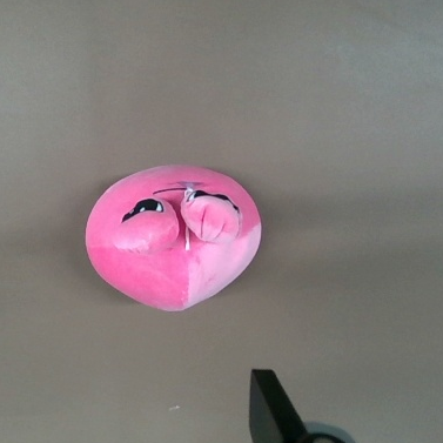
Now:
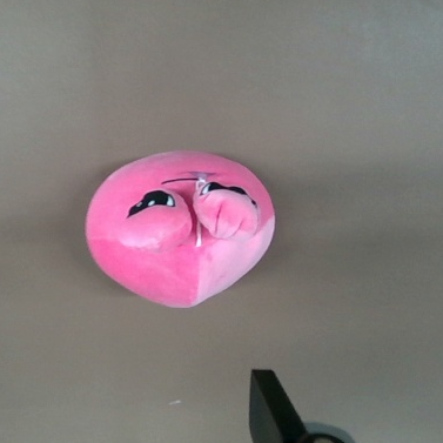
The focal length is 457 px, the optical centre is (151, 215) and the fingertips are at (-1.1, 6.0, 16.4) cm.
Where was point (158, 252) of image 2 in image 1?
[149, 254]
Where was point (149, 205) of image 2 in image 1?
[140, 211]
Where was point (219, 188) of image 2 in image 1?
[204, 195]
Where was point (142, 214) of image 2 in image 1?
[134, 219]
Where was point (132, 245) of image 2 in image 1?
[125, 247]
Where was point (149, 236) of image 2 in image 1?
[140, 238]
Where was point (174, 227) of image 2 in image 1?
[162, 229]
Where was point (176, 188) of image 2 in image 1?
[166, 197]
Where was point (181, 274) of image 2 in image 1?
[172, 276]
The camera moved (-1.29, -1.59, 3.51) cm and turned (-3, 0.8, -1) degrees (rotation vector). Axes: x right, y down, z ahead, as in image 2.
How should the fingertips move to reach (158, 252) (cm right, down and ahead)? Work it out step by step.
In image 1: (149, 254)
Lens distortion: small
Corrected for the turn = (149, 254) rotated by (3, -0.8, 1) degrees = (142, 230)
Shift in y = 230 - 252 = -22 px
Pixels from centre = 230 - 215 = 15 px
Depth = (focal length × move down - pixels from centre × move ahead) / shift = (457 × (-1.59) - 15 × 3.51) / (-22) = (-726.63 - 52.65) / (-22) = -779.28 / (-22) = 35.4 cm
Right of the camera = (x - centre x) × depth / focal length = (158 - 151) × 35.4 / 457 = 0.5 cm
Down from the camera = (y - centre y) × depth / focal length = (252 - 215) × 35.4 / 457 = 2.9 cm
From the fingertips = (right, down, depth) - fingertips = (0.5, 2.9, 35.4) - (-1.1, 6.0, 16.4) = (1.6, -3.1, 19.0) cm
Is that point where the fingertips would close? no
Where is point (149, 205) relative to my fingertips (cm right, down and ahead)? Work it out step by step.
In image 1: (140, 211)
Lens distortion: small
Corrected for the turn = (140, 211) rotated by (3, -0.8, 1) degrees = (134, 187)
Shift in y = 187 - 205 = -18 px
Pixels from centre = 187 - 215 = -28 px
Depth = (focal length × move down - pixels from centre × move ahead) / shift = (457 × (-1.59) - (-28) × 3.51) / (-18) = (-726.63 - (-98.28)) / (-18) = -628.35 / (-18) = 34.9 cm
Right of the camera = (x - centre x) × depth / focal length = (149 - 151) × 34.9 / 457 = -0.2 cm
Down from the camera = (y - centre y) × depth / focal length = (205 - 215) × 34.9 / 457 = -0.8 cm
From the fingertips = (right, down, depth) - fingertips = (-0.2, -0.8, 34.9) - (-1.1, 6.0, 16.4) = (0.9, -6.8, 18.5) cm
Is that point where the fingertips would close? no
